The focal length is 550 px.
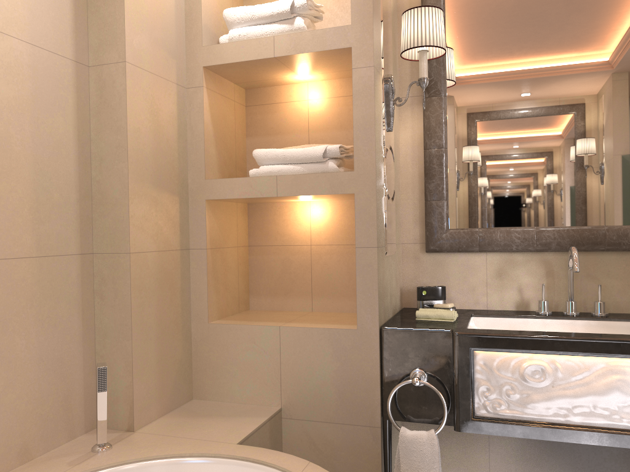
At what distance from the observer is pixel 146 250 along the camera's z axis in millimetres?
1905

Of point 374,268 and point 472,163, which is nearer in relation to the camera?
point 374,268

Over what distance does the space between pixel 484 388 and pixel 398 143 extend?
1093 mm

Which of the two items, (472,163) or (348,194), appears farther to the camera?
(472,163)

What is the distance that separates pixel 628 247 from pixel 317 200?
122 centimetres

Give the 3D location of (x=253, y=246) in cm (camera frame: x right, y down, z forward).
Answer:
(-28, 5, 249)

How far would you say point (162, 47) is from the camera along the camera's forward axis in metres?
2.02

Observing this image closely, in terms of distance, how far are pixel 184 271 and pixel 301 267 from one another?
0.54 meters

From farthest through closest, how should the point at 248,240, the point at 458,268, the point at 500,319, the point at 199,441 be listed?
the point at 248,240
the point at 458,268
the point at 500,319
the point at 199,441

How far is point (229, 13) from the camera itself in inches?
84.7

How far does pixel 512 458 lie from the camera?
219cm

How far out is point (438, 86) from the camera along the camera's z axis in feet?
7.55

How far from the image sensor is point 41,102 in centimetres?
167

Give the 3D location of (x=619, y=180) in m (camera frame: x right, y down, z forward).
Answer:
(1.17, -0.21, 2.11)

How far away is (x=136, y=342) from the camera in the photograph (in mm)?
1846

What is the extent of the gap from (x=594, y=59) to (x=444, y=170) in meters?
0.70

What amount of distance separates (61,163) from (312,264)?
43.1 inches

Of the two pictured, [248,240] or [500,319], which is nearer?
[500,319]

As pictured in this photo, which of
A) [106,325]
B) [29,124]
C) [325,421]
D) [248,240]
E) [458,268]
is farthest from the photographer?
[248,240]

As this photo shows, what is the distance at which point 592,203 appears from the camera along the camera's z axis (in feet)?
7.01

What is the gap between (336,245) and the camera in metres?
2.37

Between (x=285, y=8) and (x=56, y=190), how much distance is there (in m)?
1.04

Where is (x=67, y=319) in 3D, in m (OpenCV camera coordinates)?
(-0.79, 0.27, 1.76)
